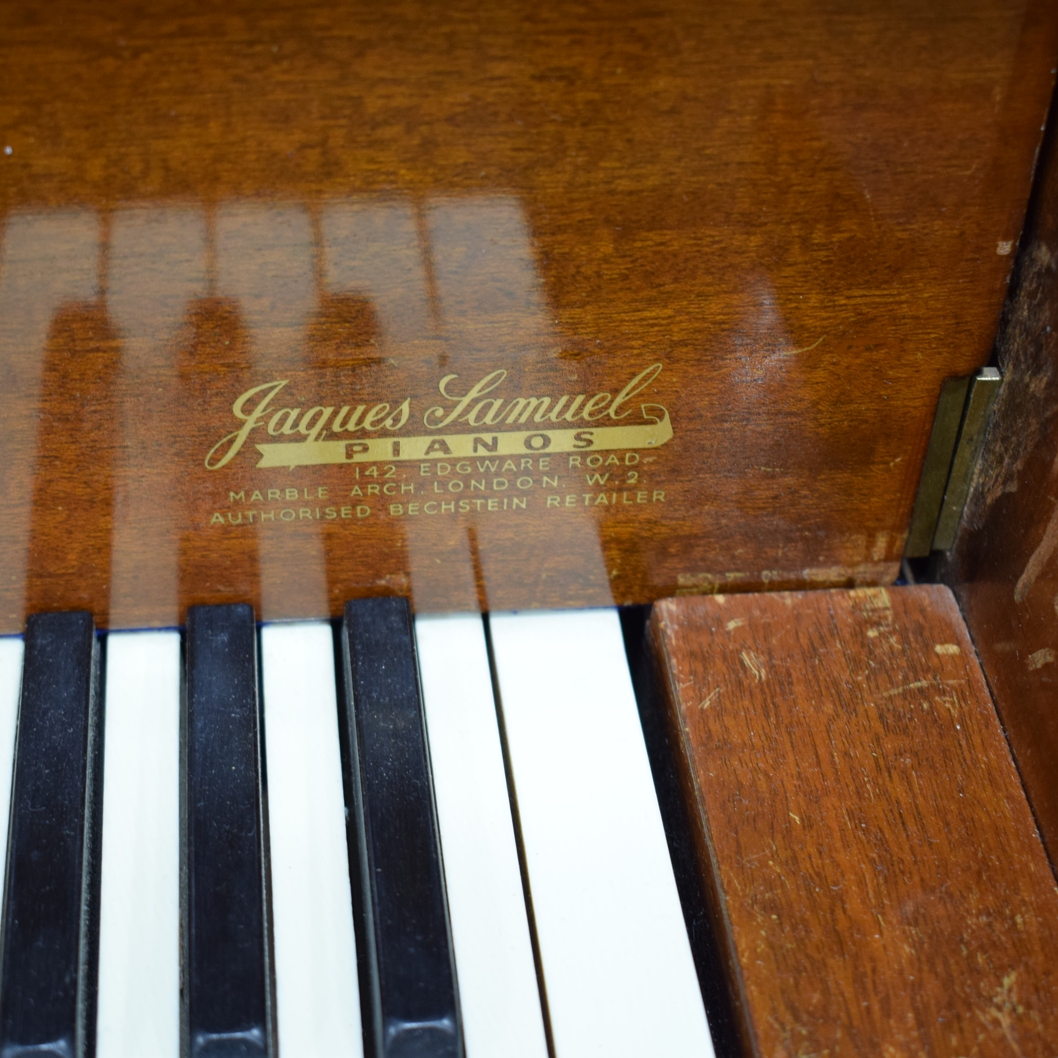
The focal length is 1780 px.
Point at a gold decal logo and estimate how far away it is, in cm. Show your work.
Position in the image: (459, 411)
Edges: (205, 456), (668, 414)
Apparent size = sqrt((668 - 205)^2 + (456 - 414)^2) = 465 px
Real size: about 8.1 cm
Depth = focal length * real size / apparent size = 1780 * 8.1 / 465 = 31.0 cm
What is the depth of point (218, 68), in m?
0.265
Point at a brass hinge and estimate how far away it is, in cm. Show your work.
Position in the image: (951, 460)
Edges: (922, 557), (981, 368)
Apparent size = sqrt((981 - 922)^2 + (557 - 368)^2) = 198 px
Real size: about 3.5 cm
Depth = focal length * real size / apparent size = 1780 * 3.5 / 198 = 31.5 cm
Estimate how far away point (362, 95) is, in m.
0.268
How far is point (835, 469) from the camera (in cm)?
32.1
